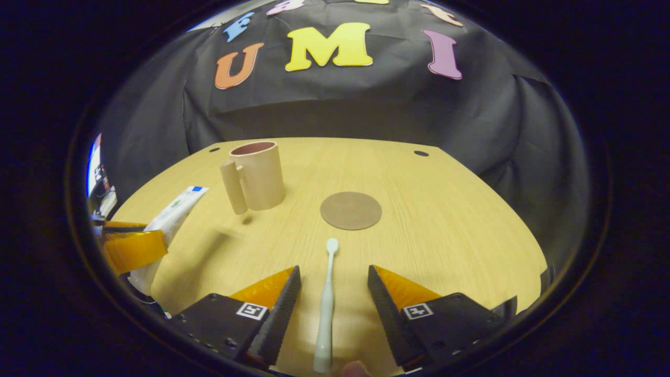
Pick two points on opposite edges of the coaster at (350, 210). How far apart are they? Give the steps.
Actual size ≈ 9.0 cm
Edge pixels: (320, 207), (381, 214)
Size in the image = √((381 - 320)² + (214 - 207)²) = 61 px
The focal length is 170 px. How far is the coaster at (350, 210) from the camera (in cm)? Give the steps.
Distance = focal length × actual size / size in the image = 170 × 9.0 / 61 = 25.1 cm
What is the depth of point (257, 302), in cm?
7.6
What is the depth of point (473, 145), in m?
0.504
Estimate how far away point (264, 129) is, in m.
0.680
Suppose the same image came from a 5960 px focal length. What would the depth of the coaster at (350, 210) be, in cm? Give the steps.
Distance = focal length × actual size / size in the image = 5960 × 9.0 / 61 = 879.3 cm
